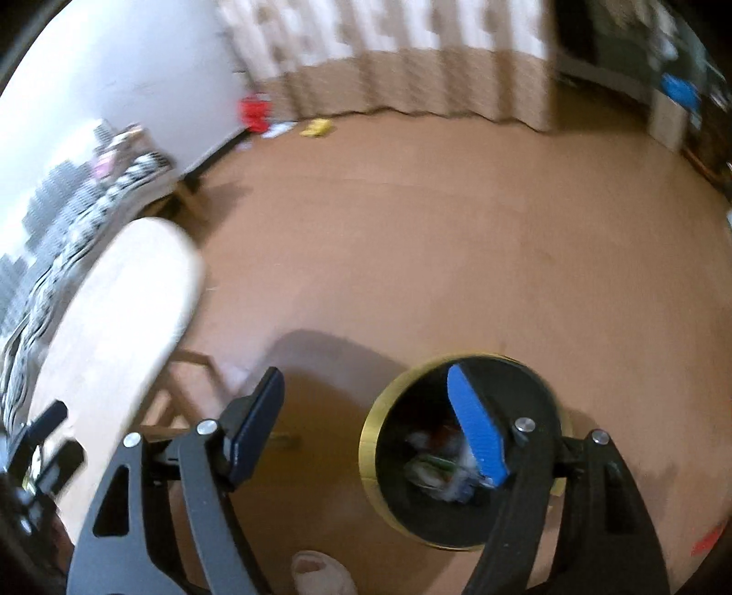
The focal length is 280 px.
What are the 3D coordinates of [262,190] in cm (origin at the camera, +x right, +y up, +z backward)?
(-49.5, 51.2, -118.6)

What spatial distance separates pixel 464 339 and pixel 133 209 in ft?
4.17

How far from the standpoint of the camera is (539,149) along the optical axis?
0.91 m

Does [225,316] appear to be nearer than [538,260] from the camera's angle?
No

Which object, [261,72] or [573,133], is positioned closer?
[573,133]

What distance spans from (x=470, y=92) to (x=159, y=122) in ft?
6.27

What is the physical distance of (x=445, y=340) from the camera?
59.1 cm

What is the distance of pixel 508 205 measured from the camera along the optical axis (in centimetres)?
76.7

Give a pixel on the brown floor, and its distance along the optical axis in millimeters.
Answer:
[458,252], 712 millimeters

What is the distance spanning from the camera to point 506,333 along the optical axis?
0.56 meters

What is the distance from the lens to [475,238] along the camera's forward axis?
72.3cm

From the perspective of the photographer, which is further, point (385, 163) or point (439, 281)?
point (385, 163)

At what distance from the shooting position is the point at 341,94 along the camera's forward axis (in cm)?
138.8

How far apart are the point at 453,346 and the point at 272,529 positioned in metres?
0.58

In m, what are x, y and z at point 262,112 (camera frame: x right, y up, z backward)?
(-0.800, 1.418, -1.677)

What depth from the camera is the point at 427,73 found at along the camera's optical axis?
103.7 centimetres

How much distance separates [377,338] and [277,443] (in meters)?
0.33

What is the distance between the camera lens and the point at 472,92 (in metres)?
1.05
